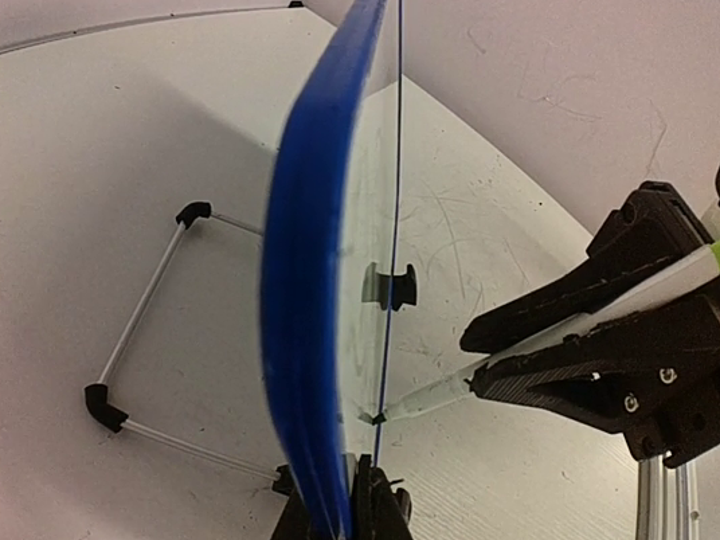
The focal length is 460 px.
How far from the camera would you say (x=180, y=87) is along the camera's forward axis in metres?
0.386

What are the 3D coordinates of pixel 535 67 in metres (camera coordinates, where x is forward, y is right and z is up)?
(0.629, 0.275, 0.311)

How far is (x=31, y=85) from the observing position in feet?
0.955

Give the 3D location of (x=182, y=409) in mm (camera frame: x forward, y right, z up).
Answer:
(215, -90, -72)

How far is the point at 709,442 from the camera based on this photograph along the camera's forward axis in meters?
0.127

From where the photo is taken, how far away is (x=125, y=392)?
20.3cm

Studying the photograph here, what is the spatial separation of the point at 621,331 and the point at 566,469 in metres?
0.263

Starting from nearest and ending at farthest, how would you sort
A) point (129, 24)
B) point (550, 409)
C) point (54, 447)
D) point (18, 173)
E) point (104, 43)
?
point (550, 409) < point (54, 447) < point (18, 173) < point (104, 43) < point (129, 24)

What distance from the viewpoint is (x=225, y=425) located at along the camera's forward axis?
0.727 feet

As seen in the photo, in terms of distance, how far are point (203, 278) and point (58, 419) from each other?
12.5cm

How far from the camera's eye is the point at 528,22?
0.599 m

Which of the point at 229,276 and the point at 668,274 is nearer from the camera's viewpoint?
the point at 668,274

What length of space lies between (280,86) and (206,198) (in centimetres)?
22.3

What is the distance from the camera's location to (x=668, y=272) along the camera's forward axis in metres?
0.122

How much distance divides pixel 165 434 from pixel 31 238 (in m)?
0.142

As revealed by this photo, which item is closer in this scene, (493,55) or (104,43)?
(104,43)

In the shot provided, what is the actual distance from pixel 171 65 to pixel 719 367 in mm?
487

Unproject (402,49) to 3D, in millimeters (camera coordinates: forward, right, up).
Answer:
(707, 74, 371)

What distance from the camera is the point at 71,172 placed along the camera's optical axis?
0.265 meters

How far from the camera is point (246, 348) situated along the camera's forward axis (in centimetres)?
25.8

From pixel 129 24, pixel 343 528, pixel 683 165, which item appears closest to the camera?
pixel 343 528

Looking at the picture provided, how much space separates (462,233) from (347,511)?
422 mm

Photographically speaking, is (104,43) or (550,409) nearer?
(550,409)
